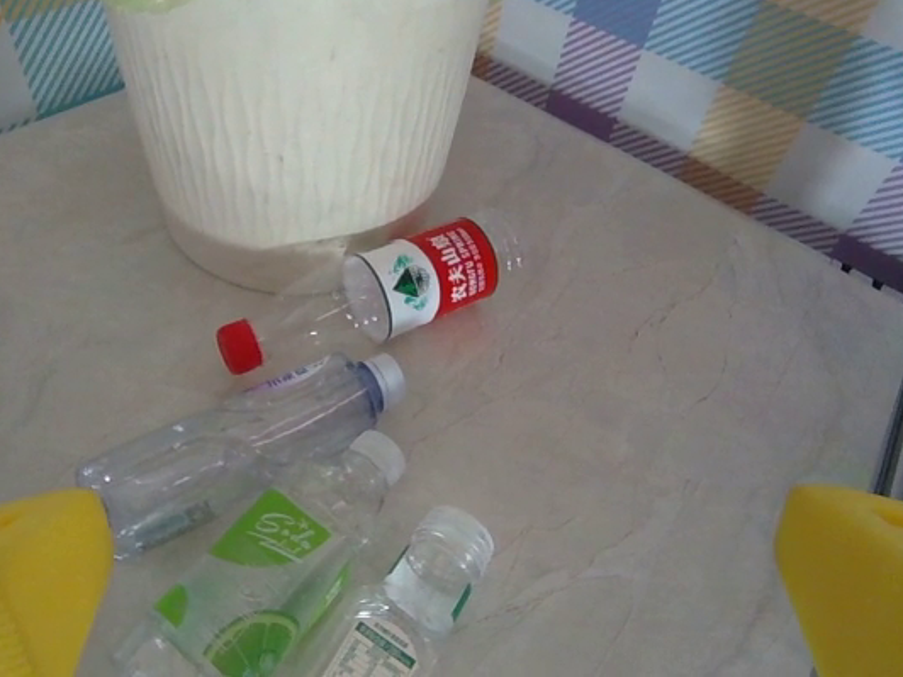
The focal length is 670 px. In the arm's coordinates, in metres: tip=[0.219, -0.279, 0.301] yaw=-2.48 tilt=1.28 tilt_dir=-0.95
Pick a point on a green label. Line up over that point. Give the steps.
Green label: pixel (269, 542)
Where the gripper would land: below the image
Error right in the image ≈ -0.048 m
Error up in the image ≈ 0.097 m
Image right, in the arm's axes = (cos(yaw), sin(yaw)) = (cos(-2.48), sin(-2.48)) = (-0.789, -0.614)
Image up, in the arm's axes = (-sin(yaw), cos(yaw)) = (0.614, -0.789)
Move = error right * image right + error up * image up = -0.048 * (-0.789, -0.614) + 0.097 * (0.614, -0.789) = (0.097, -0.047) m
Target = tip + move = (0.219, -0.279) + (0.097, -0.047) = (0.316, -0.326) m
Length of the move = sqrt(0.097^2 + (-0.047)^2) = 0.108 m
Lined up already (within 0.02 m)? 0.108 >= 0.02, so no
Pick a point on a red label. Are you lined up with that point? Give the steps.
Red label: pixel (430, 279)
Where the gripper would land: below the image
Error right in the image ≈ 0.026 m
Error up in the image ≈ 0.280 m
Image right, in the arm's axes = (cos(yaw), sin(yaw)) = (cos(-2.48), sin(-2.48)) = (-0.789, -0.614)
Image up, in the arm's axes = (-sin(yaw), cos(yaw)) = (0.614, -0.789)
Move = error right * image right + error up * image up = 0.026 * (-0.789, -0.614) + 0.280 * (0.614, -0.789) = (0.151, -0.237) m
Target = tip + move = (0.219, -0.279) + (0.151, -0.237) = (0.370, -0.516) m
Length of the move = sqrt(0.151^2 + (-0.237)^2) = 0.281 m
Lined up (within 0.02 m)? 0.281 >= 0.02, so no
